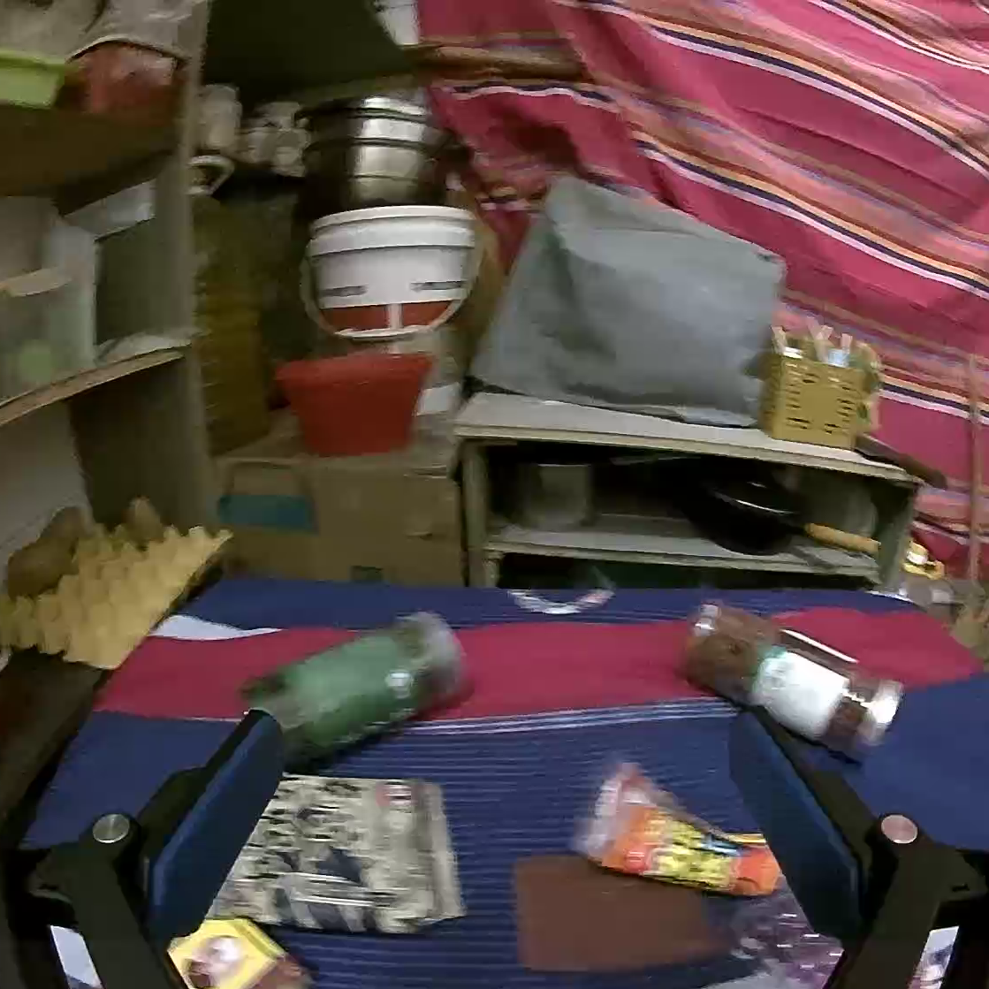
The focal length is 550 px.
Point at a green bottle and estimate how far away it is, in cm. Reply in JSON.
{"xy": [361, 676], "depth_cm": 29.6}
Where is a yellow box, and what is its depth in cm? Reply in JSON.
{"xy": [237, 972], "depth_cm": 15.7}
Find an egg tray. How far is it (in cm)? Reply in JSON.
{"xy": [105, 592], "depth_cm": 54.2}
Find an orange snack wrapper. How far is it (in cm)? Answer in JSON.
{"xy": [680, 843], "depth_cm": 21.4}
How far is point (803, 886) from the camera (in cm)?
6.9
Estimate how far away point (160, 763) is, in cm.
27.5
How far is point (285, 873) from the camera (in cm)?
19.5
